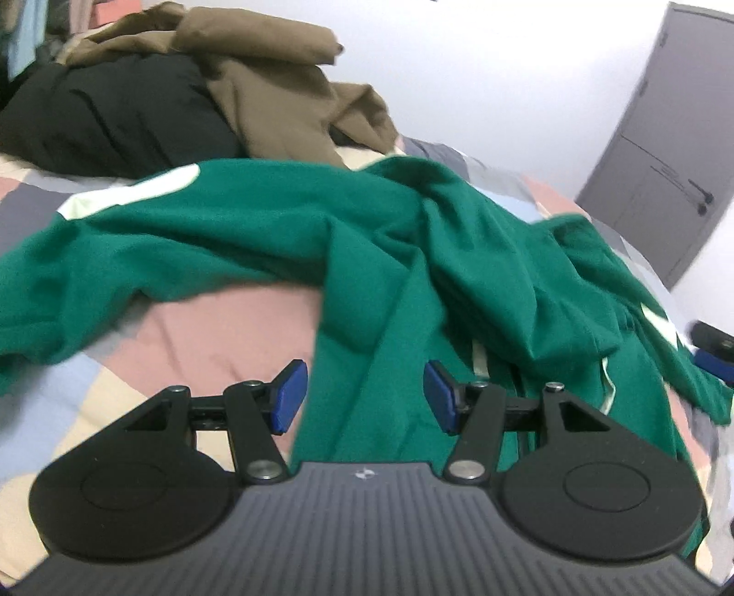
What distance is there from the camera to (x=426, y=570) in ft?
0.122

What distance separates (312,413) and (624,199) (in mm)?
2058

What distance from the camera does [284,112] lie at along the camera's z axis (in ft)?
1.379

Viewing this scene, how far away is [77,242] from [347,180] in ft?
0.928

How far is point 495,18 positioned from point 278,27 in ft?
4.805

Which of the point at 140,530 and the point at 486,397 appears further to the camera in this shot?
the point at 486,397

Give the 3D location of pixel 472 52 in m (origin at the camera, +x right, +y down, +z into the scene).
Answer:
(0.509, -1.167, 1.352)

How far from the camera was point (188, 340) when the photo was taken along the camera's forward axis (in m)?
0.251

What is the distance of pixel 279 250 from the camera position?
298mm

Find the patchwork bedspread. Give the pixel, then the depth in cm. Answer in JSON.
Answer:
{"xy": [220, 335], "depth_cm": 26.7}

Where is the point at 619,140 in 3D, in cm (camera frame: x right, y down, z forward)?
(153.3, -92.0, 155.3)

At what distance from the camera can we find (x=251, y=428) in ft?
0.251

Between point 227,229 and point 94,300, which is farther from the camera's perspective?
point 227,229

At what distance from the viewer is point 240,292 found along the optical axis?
1.007ft

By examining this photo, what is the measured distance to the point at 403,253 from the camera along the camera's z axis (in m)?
0.334

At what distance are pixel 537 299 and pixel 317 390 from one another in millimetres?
209

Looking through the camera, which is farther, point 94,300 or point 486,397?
point 94,300

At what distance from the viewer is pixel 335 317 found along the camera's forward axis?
287mm
